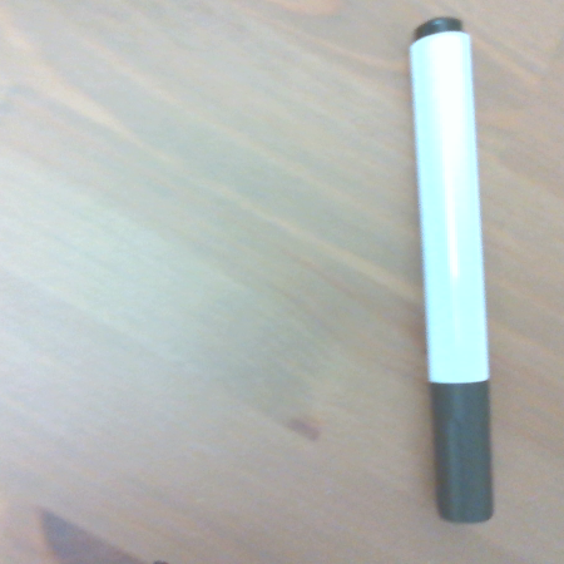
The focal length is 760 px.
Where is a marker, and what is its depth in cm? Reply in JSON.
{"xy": [443, 47], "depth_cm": 19.9}
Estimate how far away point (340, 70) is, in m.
0.210
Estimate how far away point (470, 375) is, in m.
0.192
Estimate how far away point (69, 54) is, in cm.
20.3
